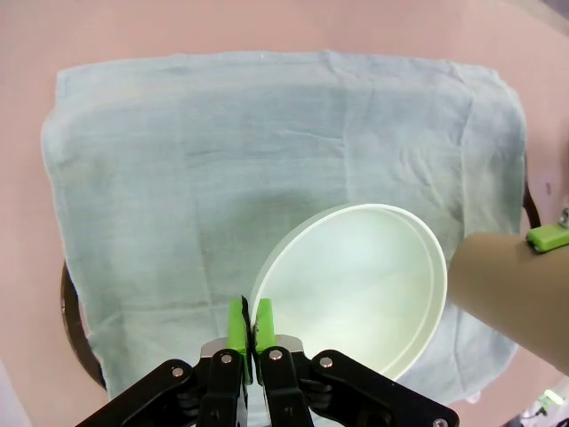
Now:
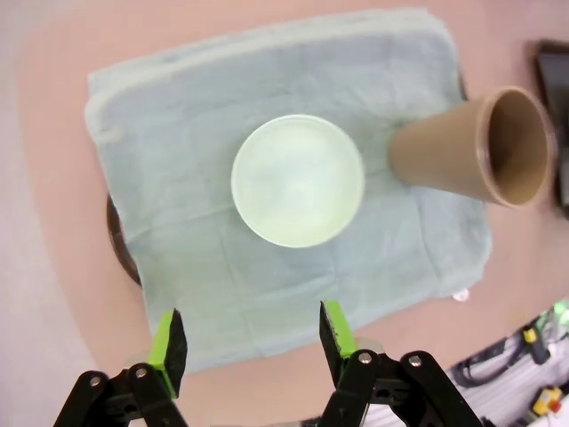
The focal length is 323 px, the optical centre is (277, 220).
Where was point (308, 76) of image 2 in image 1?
[369, 137]
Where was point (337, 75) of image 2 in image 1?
[403, 140]
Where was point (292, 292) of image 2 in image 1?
hidden
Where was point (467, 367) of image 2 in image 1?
out of view
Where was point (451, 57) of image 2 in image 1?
[521, 138]
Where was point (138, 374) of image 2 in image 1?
on the gripper
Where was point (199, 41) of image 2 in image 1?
[225, 54]
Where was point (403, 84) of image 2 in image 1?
[470, 163]
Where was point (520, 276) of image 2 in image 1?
[527, 371]
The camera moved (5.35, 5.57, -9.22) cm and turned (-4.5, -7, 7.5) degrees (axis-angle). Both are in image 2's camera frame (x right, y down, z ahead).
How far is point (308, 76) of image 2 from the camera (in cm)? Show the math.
In image 1: (369, 137)
Lens distortion: too large to triangulate
Estimated depth ≈ 30.3 cm
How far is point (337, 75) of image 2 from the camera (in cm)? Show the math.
In image 1: (403, 140)
Lens distortion: too large to triangulate
Estimated depth ≈ 30.5 cm
